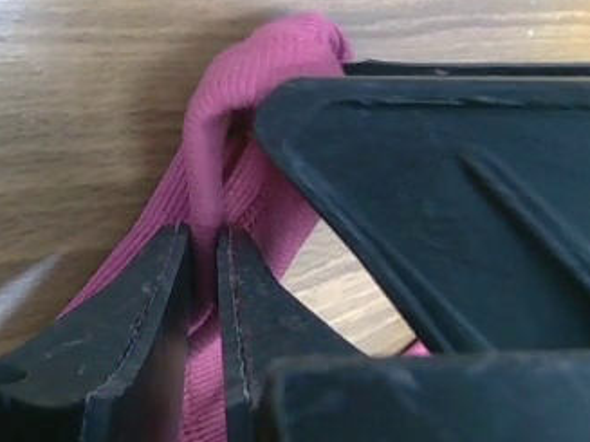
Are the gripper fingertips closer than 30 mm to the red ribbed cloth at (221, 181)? Yes
